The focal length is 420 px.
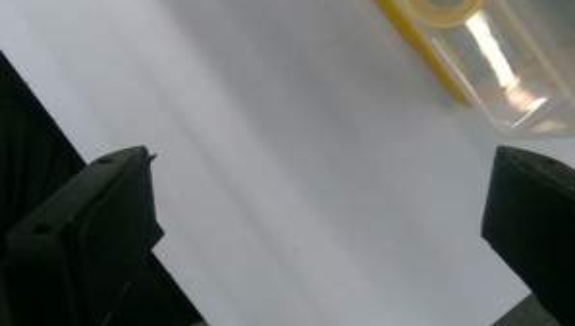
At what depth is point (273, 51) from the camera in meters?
0.359

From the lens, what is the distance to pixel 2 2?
0.345 meters

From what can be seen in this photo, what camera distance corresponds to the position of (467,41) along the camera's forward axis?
0.309 metres

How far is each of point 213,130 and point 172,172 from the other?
0.050 metres

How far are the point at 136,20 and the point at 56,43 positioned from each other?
0.069 m

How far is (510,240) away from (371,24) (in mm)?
307

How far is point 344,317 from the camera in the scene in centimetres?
36.5

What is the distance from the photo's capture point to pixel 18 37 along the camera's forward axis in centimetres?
34.6

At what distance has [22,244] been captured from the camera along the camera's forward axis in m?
0.064

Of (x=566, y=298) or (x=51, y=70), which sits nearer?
(x=566, y=298)

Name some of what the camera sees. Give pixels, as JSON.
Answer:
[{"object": "drawer", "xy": [552, 33]}]

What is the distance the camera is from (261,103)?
35.9 centimetres

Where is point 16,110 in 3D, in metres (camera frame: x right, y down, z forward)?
(-0.263, -0.051, 0.402)

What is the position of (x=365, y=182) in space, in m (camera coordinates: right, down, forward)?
(0.068, 0.017, 0.365)

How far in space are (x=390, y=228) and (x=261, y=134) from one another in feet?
0.456

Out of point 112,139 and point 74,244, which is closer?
point 74,244

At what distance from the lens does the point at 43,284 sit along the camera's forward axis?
0.216ft
